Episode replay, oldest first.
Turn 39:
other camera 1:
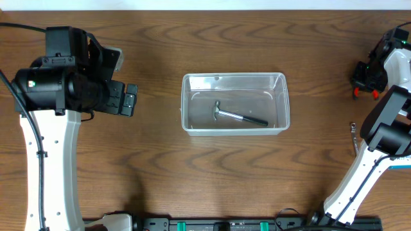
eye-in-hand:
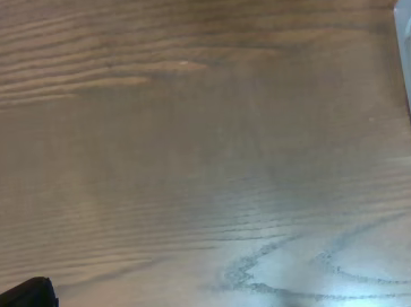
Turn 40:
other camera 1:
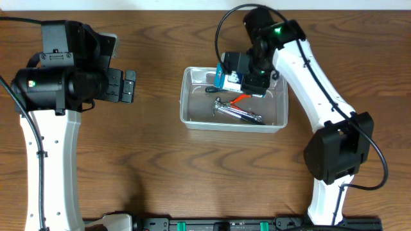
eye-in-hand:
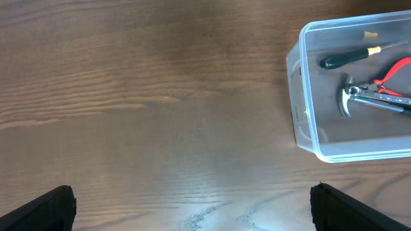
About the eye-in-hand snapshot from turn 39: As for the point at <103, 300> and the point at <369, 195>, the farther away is the point at <103, 300>.
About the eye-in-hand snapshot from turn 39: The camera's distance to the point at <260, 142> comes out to 365 mm.
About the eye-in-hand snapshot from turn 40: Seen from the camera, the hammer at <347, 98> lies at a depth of 380 mm.
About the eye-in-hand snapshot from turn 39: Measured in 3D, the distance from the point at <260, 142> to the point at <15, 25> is 274 mm.
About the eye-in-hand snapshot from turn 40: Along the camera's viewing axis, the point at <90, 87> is 403 mm out.
